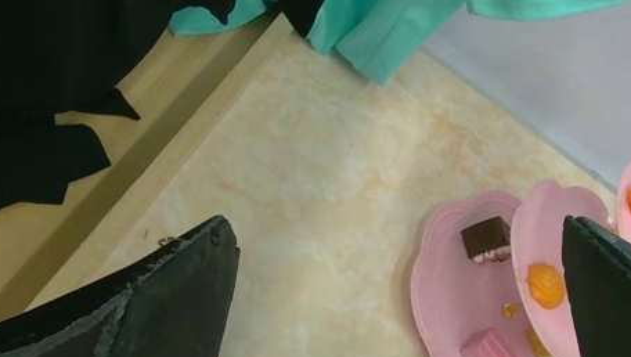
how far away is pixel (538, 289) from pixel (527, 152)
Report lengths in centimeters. 28.9 centimeters
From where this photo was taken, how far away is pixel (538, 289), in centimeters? 49.9 centimeters
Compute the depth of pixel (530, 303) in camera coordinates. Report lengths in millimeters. 489 millimeters
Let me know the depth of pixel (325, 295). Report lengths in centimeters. 55.0 centimeters
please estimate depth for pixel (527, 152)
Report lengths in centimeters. 74.4 centimeters
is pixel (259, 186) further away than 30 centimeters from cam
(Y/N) Y
